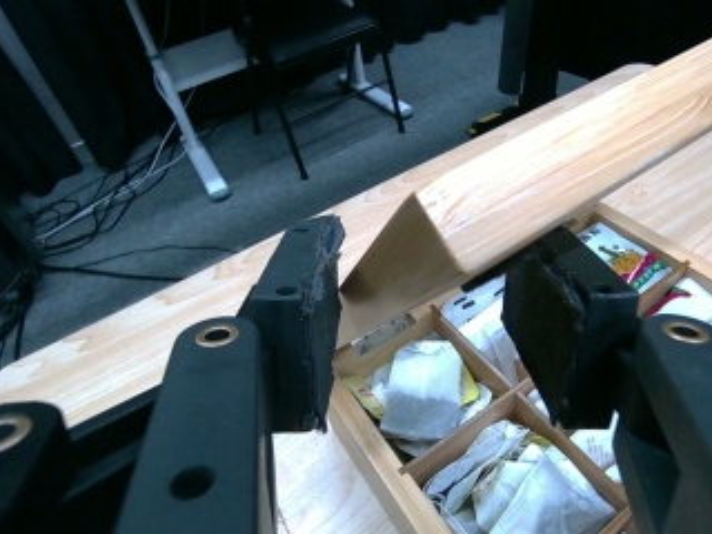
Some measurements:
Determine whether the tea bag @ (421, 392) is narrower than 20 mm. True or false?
False.
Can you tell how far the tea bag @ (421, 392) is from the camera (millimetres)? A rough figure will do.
259 mm.
